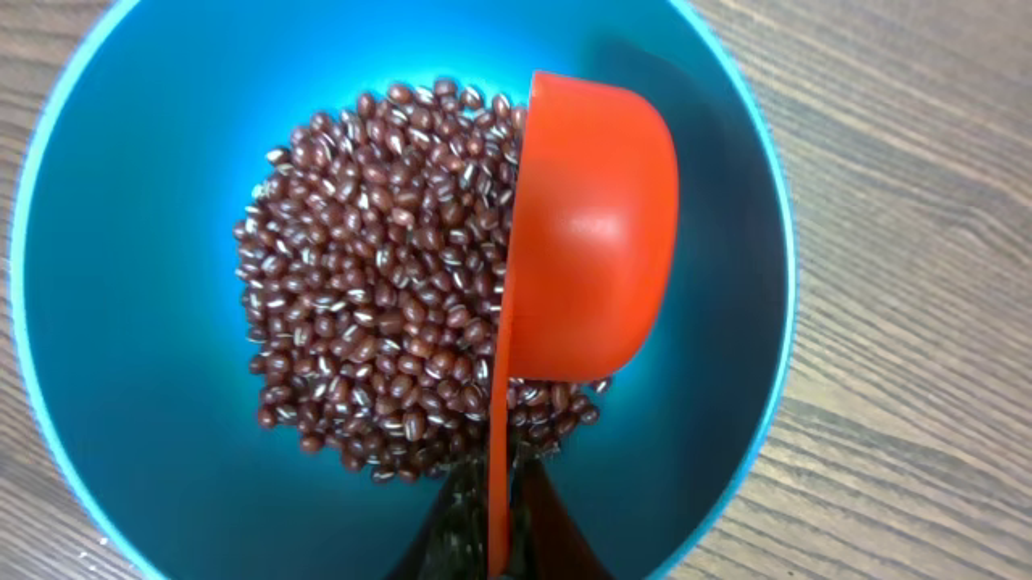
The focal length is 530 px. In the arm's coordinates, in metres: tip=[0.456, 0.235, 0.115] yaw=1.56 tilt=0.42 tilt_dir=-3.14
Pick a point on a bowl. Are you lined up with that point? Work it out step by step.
Bowl: at (195, 78)
Spot straight below the gripper: (512, 401)
Error right in the picture ~ -0.080 m
Error up in the picture ~ 0.085 m
Picture right, in the arm's axes = (cos(yaw), sin(yaw)) = (cos(1.56), sin(1.56)) = (0.011, 1.000)
Picture up, in the arm's axes = (-sin(yaw), cos(yaw)) = (-1.000, 0.011)
Move = error right * picture right + error up * picture up = -0.080 * (0.011, 1.000) + 0.085 * (-1.000, 0.011) = (-0.086, -0.079) m
Goal = tip + move = (0.456, 0.235) + (-0.086, -0.079) = (0.370, 0.156) m
Length of the move = sqrt((-0.086)**2 + (-0.079)**2) = 0.117 m
Lined up (within 0.02 m)? 0.117 >= 0.02, so no
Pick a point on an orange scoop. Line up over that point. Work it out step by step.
Orange scoop: at (592, 234)
Spot straight below the gripper: (512, 401)
Error right in the picture ~ 0.015 m
Error up in the picture ~ 0.045 m
Picture right, in the arm's axes = (cos(yaw), sin(yaw)) = (cos(1.56), sin(1.56)) = (0.011, 1.000)
Picture up, in the arm's axes = (-sin(yaw), cos(yaw)) = (-1.000, 0.011)
Move = error right * picture right + error up * picture up = 0.015 * (0.011, 1.000) + 0.045 * (-1.000, 0.011) = (-0.045, 0.015) m
Goal = tip + move = (0.456, 0.235) + (-0.045, 0.015) = (0.411, 0.250) m
Length of the move = sqrt((-0.045)**2 + 0.015**2) = 0.047 m
Lined up before the move (within 0.02 m)? 0.047 >= 0.02, so no
